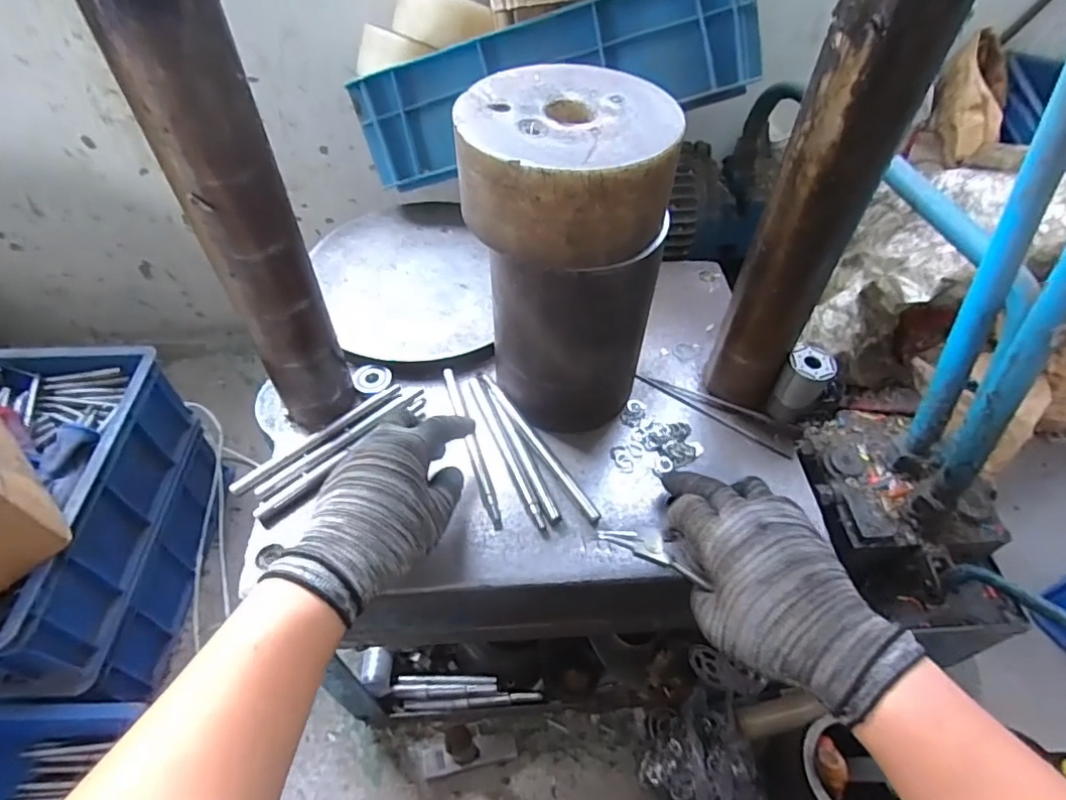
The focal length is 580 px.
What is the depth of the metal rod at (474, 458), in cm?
51.1
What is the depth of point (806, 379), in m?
0.489
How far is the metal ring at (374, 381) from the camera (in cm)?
54.6
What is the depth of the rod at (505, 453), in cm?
50.5
